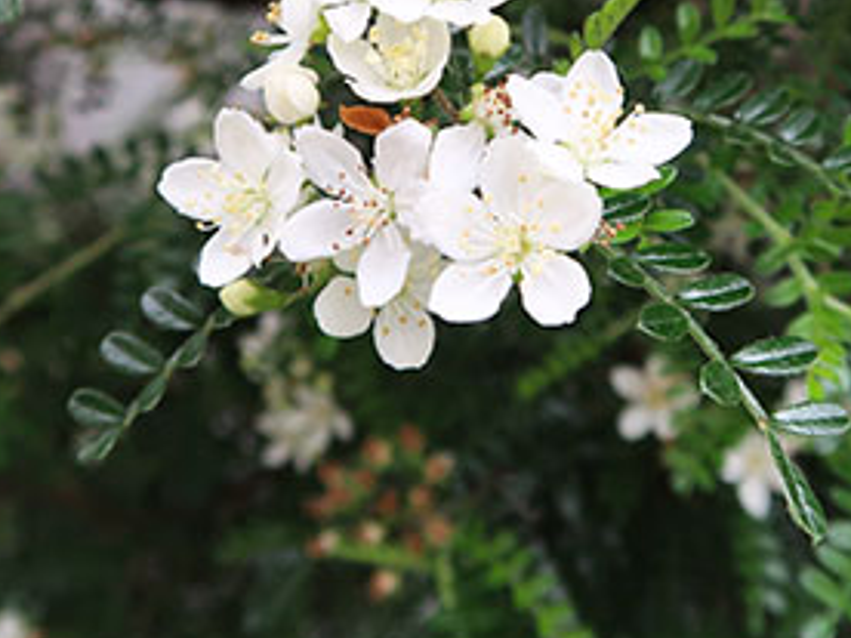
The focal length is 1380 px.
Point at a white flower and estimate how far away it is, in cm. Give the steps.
Location: (362, 204)
Endpoints: (362, 300), (383, 130)
Size in the image = sqrt((383 - 362)^2 + (300 - 130)^2) = 171 px
True size: about 2.0 cm
Distance = focal length * true size / size in the image = 1380 * 2.0 / 171 = 16.1 cm
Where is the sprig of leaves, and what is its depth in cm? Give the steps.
Location: (146, 368)
Endpoints: (78, 460), (195, 306)
Size in the image = sqrt((195 - 78)^2 + (460 - 306)^2) = 193 px
True size: about 2.5 cm
Distance = focal length * true size / size in the image = 1380 * 2.5 / 193 = 17.9 cm
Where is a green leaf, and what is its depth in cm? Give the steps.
Location: (800, 494)
Endpoints: (769, 433), (821, 540)
Size in the image = sqrt((821 - 769)^2 + (540 - 433)^2) = 119 px
True size: about 1.3 cm
Distance = focal length * true size / size in the image = 1380 * 1.3 / 119 = 15.1 cm
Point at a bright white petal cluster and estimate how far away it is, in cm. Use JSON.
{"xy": [417, 167], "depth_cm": 16.1}
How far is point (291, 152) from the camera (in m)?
0.165
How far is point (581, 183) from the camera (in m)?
0.154
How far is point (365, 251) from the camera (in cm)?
16.2
